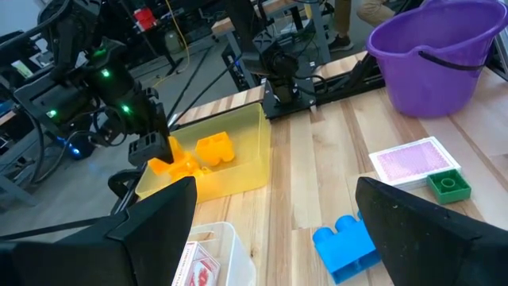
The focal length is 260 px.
From the camera's view, does the yellow bin near (x=239, y=175) sit left or right of the gripper?
left

If the gripper wants to steer clear of the yellow plastic building brick near (x=214, y=147), which way should it move laterally?
right

